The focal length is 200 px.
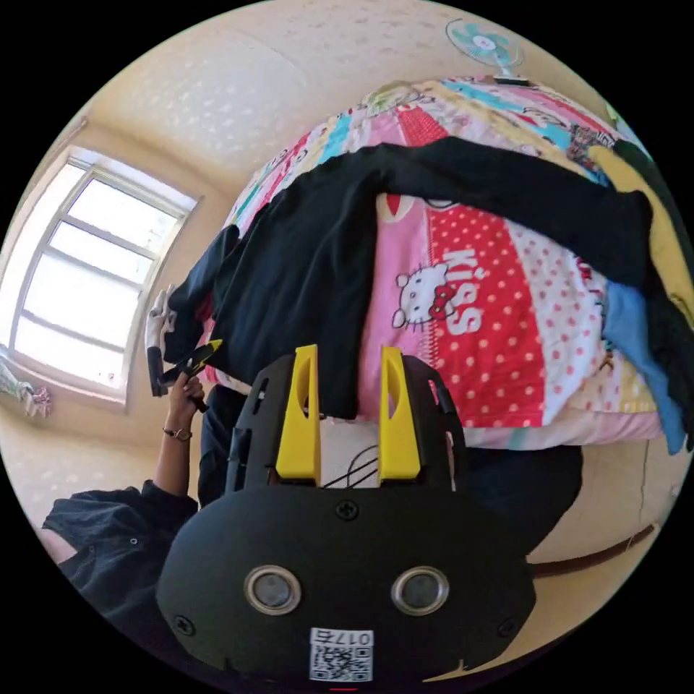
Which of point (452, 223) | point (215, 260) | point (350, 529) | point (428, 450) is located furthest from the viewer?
point (215, 260)

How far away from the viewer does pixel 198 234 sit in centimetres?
143.0

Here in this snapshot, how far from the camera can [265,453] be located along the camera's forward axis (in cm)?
6.3

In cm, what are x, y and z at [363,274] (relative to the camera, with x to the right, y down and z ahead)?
(2.4, -11.9, 28.6)

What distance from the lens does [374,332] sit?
26.1 centimetres

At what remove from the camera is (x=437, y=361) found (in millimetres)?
206

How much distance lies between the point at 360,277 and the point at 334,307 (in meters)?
0.060

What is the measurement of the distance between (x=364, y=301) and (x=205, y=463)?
1.932 feet

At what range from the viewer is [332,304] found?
0.976 feet

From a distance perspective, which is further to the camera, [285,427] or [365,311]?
[365,311]

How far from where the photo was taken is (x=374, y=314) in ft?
0.879

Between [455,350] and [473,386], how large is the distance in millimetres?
42

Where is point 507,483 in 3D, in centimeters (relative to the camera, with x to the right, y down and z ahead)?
(19.2, 15.4, 16.7)

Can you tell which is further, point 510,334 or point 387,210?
point 387,210

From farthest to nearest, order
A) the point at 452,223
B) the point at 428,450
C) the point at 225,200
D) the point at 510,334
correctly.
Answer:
the point at 225,200 > the point at 452,223 > the point at 510,334 > the point at 428,450

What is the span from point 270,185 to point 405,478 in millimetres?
1316

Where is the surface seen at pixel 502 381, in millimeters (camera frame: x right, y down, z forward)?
(156, 27, 167)

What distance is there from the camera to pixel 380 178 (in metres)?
0.300

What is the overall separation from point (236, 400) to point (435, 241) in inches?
25.11

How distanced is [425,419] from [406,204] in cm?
36.3

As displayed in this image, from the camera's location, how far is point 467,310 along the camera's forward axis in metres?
0.198

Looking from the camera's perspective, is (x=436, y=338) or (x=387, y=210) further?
(x=387, y=210)

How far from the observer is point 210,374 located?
1.813ft
